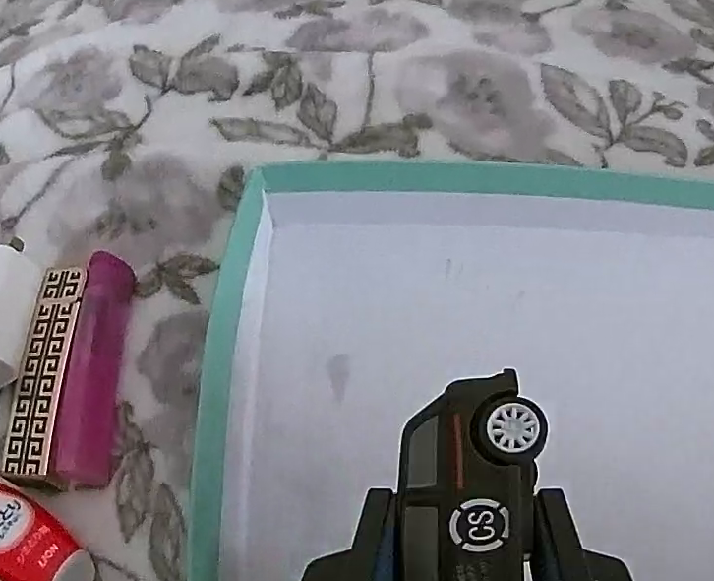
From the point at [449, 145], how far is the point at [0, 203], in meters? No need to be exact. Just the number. 0.21
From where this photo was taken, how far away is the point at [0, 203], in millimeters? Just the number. 248
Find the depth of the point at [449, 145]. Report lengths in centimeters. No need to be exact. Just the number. 25
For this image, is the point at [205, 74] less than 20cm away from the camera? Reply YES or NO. NO.
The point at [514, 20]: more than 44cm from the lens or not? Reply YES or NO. NO.
